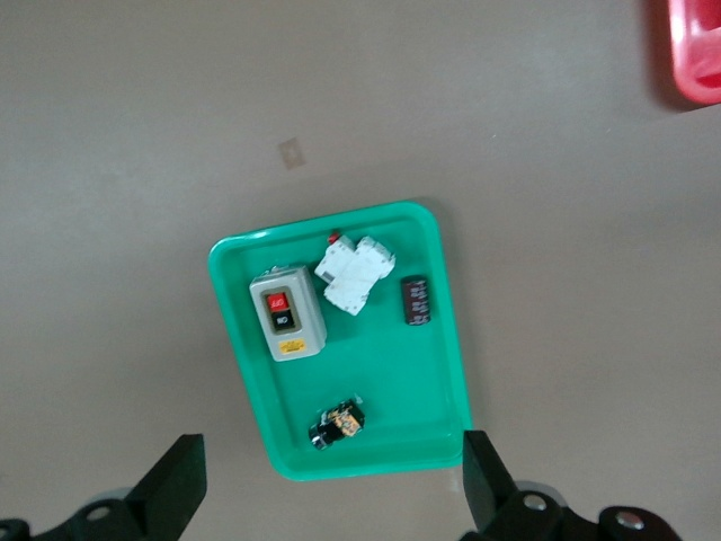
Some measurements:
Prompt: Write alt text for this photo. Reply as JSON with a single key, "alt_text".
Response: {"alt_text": "Overhead view of a green tray holding a few electrical parts on a plain grey-brown surface, with two black gripper fingers at the bottom edge."}

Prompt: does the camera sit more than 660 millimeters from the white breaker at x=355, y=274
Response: no

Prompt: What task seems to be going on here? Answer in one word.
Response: Sorting

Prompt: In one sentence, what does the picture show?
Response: A green tray on a plain surface holds a grey switch box with red and black buttons, a white circuit breaker, a dark cylinder and a small black component, with black gripper fingers below and part of a red tray in the top right corner.

